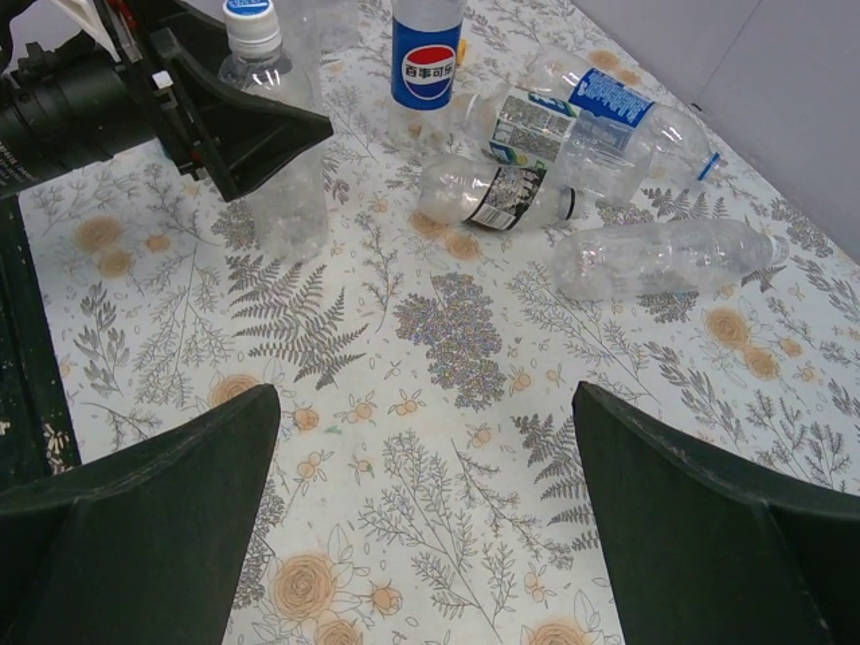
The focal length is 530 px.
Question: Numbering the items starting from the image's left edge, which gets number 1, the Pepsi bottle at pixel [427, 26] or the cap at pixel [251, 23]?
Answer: the cap

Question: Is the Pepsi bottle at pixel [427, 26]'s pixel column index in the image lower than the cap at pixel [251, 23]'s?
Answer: no

